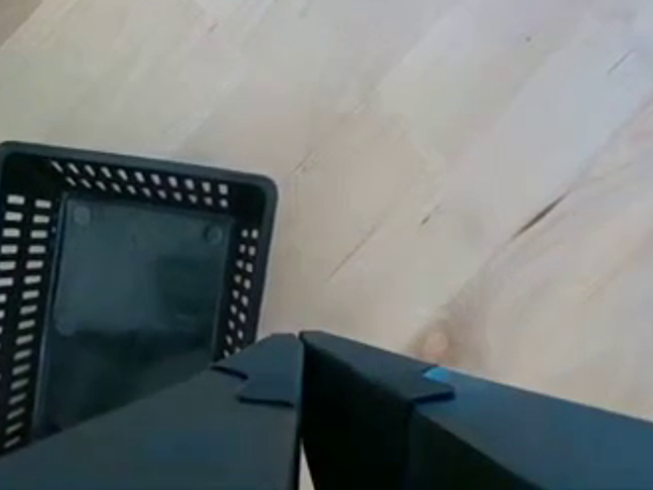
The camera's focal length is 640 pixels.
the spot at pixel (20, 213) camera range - 25.6 cm
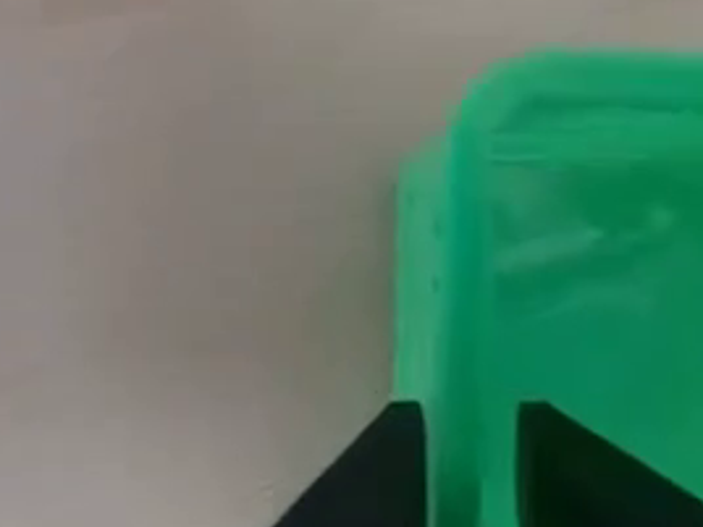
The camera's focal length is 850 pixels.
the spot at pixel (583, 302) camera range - 14.2 cm
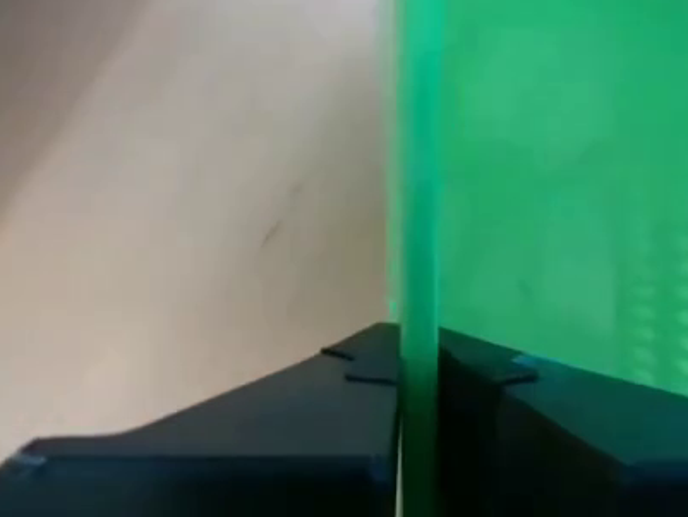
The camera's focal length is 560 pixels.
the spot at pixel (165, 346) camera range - 18.2 cm
